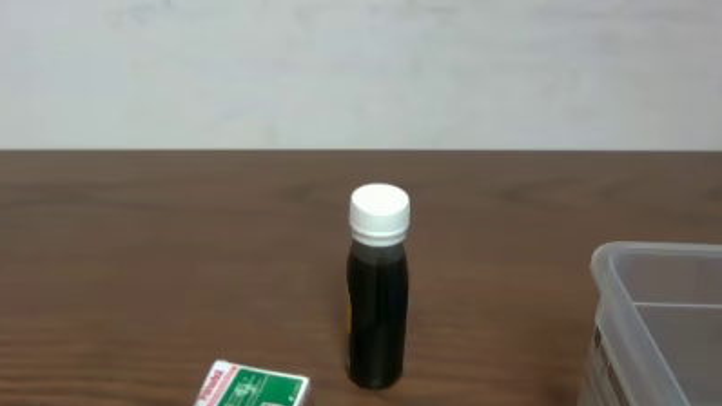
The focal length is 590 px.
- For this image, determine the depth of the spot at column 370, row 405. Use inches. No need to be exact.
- Roughly 13 in.
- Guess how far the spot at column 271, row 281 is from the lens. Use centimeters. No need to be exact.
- Maybe 42 cm.
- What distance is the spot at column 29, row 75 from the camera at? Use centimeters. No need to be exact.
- It's 58 cm away.
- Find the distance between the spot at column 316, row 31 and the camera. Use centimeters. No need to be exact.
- I'd say 57 cm.
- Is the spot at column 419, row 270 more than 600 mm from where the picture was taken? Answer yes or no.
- No
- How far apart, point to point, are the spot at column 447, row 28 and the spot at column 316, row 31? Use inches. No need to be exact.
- approx 5 in
